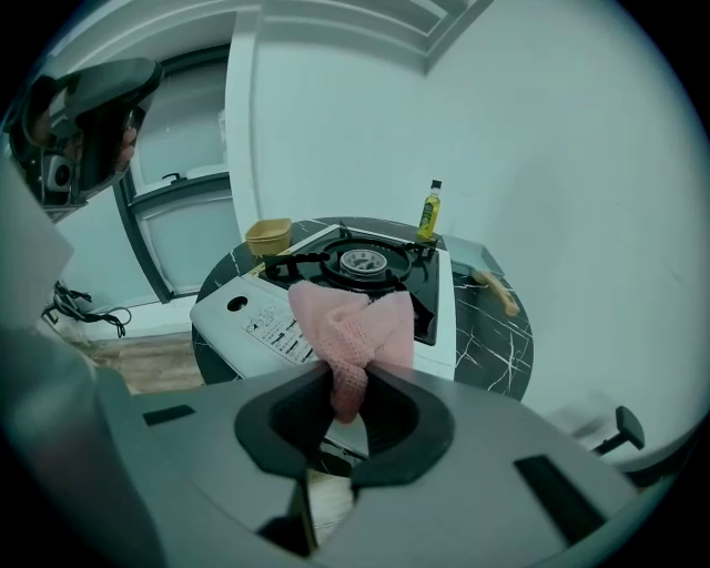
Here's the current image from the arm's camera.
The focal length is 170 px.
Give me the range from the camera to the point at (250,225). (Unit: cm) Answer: 76.5cm
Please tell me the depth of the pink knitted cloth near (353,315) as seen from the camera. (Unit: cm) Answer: 10.0cm
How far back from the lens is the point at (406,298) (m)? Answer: 0.116m
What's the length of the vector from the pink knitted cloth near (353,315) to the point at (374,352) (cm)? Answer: 2.6cm
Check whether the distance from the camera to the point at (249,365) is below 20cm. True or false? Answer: true
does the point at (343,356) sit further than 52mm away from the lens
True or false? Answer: true
